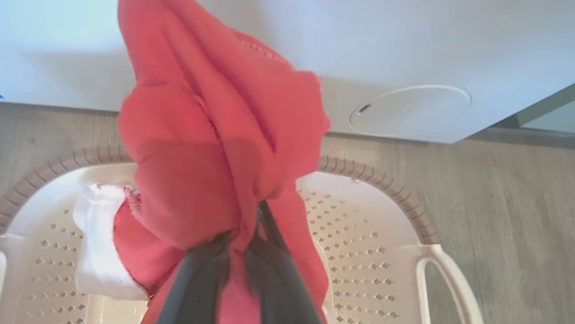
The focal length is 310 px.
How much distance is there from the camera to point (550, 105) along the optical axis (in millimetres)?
349

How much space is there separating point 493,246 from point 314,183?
1.088 ft

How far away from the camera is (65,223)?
232 mm

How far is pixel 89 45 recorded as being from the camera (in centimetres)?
22.2

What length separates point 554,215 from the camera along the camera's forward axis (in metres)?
0.490

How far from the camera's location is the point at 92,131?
346mm

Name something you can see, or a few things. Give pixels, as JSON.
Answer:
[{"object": "clothes", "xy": [211, 136]}]

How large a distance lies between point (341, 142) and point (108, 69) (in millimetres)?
294

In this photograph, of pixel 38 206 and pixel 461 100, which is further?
pixel 461 100

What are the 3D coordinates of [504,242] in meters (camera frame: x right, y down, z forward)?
(0.296, 0.111, 0.450)

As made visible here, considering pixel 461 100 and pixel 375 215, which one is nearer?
pixel 375 215

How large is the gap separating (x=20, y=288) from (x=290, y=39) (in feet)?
0.899

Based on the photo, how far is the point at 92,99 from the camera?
0.994 feet

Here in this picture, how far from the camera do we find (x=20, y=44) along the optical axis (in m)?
0.214

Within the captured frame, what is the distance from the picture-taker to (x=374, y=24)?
215 mm

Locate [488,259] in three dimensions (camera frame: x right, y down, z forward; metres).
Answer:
(0.265, 0.129, 0.434)

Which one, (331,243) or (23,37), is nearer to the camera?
(23,37)

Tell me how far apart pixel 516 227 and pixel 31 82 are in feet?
2.055
